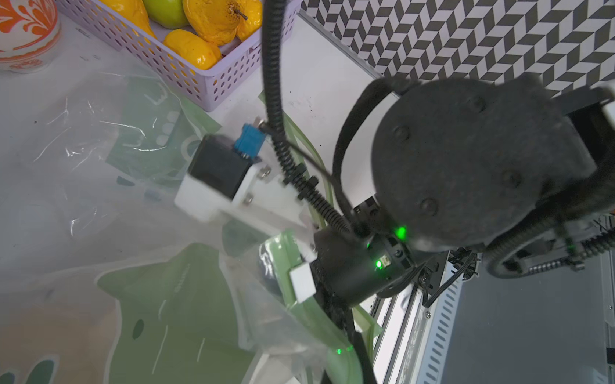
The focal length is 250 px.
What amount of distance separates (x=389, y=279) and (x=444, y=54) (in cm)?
52.4

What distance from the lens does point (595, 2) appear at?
0.331 metres

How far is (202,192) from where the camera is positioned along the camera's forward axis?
153mm

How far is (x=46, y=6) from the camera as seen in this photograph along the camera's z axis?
318 millimetres

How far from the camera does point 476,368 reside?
350mm

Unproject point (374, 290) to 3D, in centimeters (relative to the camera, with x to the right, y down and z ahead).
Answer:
(4.4, 5.9, 15.3)

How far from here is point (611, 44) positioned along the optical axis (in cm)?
34.8

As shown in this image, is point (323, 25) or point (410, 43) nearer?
point (410, 43)

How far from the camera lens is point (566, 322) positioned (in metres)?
0.422

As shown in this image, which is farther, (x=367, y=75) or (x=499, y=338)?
(x=367, y=75)

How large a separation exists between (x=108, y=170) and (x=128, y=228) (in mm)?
73

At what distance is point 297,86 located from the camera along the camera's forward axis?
459mm

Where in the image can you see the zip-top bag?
(190, 296)

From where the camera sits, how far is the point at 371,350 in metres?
0.320

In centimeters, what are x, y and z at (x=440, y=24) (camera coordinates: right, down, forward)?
(25.9, -30.4, 45.7)

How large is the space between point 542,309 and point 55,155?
778 mm

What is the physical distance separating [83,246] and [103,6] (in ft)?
0.821

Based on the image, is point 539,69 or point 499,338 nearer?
point 499,338
